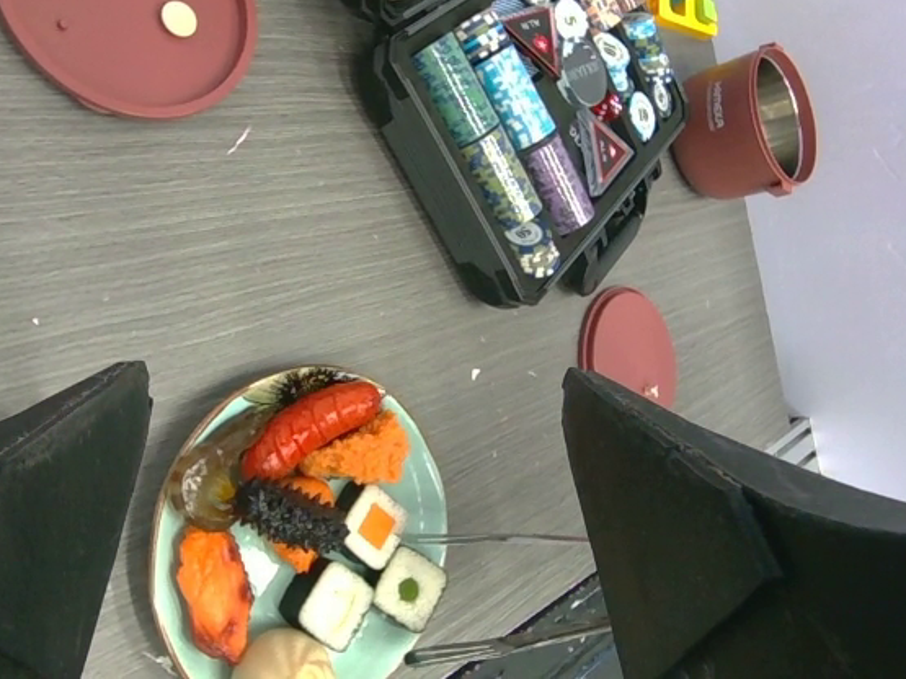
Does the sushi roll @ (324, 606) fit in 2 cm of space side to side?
No
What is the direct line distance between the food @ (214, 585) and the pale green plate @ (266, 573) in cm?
4.9 cm
